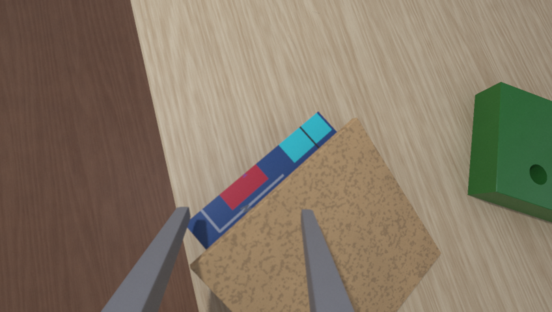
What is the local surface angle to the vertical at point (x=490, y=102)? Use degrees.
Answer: 0 deg
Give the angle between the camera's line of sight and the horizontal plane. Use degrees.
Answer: 73 deg
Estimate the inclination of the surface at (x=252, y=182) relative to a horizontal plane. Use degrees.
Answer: 0 deg
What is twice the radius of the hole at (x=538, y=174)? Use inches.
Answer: 0.7 in
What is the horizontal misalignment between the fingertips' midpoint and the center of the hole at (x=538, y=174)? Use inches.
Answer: 9.6 in
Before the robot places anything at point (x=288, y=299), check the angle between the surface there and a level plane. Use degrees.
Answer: 18 deg
